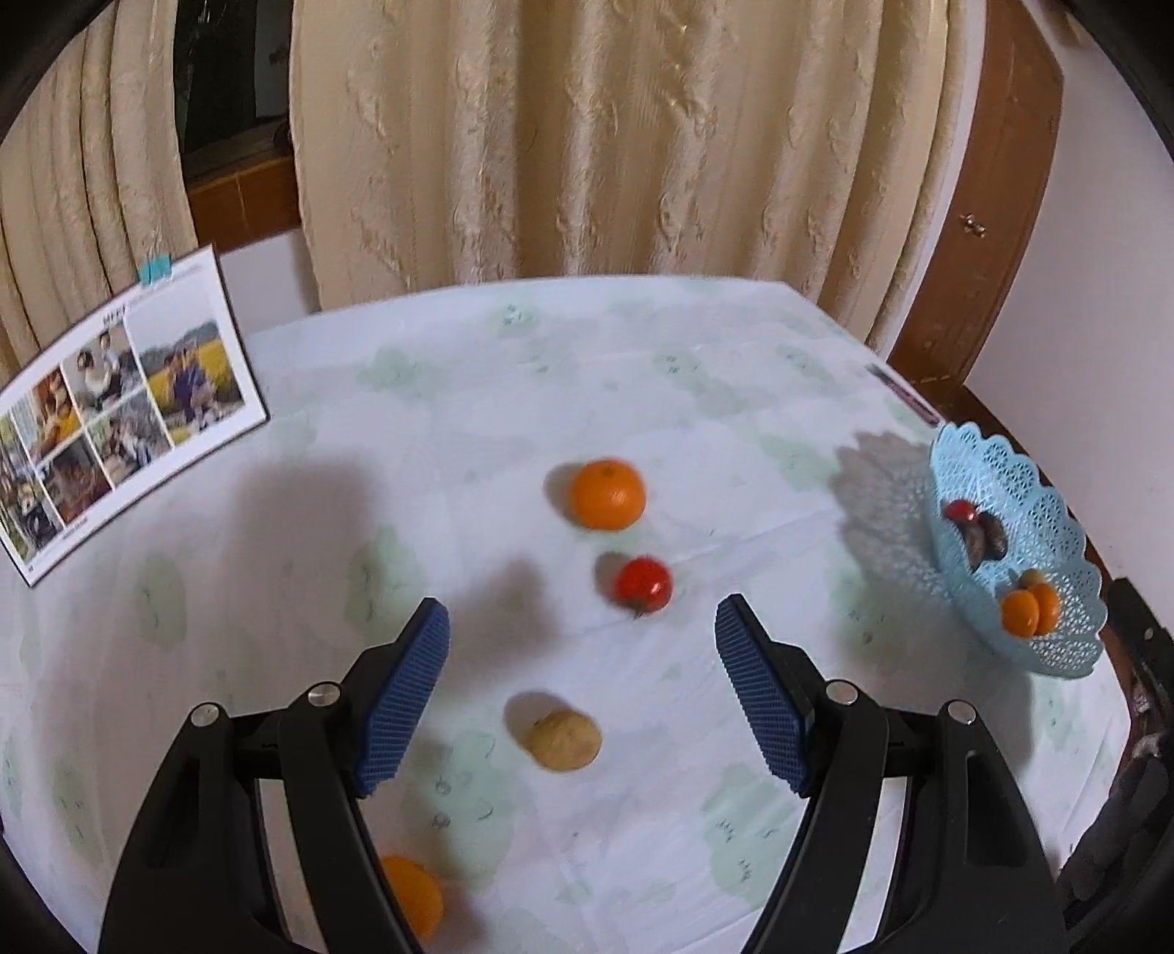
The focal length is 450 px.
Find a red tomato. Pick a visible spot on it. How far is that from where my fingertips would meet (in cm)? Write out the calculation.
Where the fingertips would meet: pixel (581, 601), depth ≈ 13.1 cm
Red tomato: pixel (643, 585), depth ≈ 19.5 cm
Forward = object depth - fingertip depth = 19.5 - 13.1 = 6.4 cm
Right of the fingertips ≈ 2.8 cm
Down from the fingertips ≈ 1.1 cm
Distance = √(forward² + right² + down²) = √(6.4² + 2.8² + 1.1²) = 7.1 cm
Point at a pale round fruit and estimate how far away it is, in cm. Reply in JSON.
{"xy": [563, 740], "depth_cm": 14.4}
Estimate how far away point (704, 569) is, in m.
0.224
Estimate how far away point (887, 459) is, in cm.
30.0
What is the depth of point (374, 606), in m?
0.195
